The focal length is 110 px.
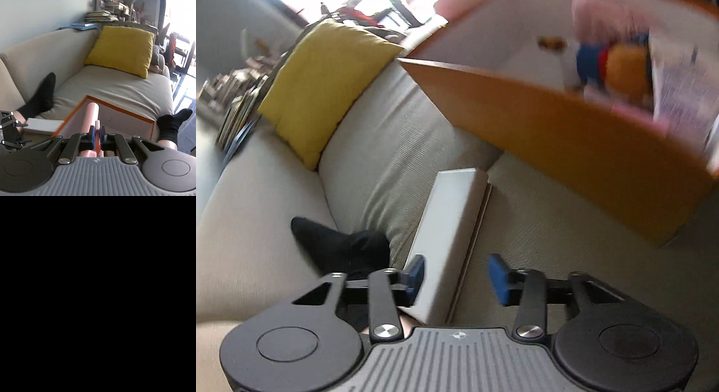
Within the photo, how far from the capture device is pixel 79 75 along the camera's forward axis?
637 mm

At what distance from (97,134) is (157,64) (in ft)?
2.392

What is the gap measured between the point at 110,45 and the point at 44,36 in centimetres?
43.1

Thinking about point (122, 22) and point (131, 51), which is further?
point (122, 22)

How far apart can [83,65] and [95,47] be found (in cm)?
17.2

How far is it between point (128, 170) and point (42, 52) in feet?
1.904

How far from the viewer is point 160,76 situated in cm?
64.4

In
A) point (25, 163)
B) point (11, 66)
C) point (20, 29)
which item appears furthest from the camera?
point (20, 29)

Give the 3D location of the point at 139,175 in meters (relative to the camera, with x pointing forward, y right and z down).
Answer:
(0.043, 0.021, 0.038)

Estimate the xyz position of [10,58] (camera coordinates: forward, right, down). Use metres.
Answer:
(0.350, -0.385, -0.181)

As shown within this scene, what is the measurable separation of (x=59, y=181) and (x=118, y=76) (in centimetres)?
61.2

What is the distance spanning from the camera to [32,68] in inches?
17.17

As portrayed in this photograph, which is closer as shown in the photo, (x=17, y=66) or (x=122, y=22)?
(x=17, y=66)

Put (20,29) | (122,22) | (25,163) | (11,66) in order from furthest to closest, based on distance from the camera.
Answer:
(122,22), (20,29), (11,66), (25,163)

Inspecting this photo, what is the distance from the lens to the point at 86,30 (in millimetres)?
709

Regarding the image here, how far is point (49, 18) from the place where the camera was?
61.3cm

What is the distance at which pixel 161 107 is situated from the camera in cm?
43.7

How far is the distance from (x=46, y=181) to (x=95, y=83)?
532mm

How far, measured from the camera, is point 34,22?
529 millimetres

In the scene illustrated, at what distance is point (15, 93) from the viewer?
1.231 ft

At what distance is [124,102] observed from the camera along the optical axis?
1.496 ft

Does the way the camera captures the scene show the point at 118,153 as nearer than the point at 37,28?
Yes

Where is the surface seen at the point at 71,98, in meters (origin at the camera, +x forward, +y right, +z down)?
(0.479, -0.114, 0.003)
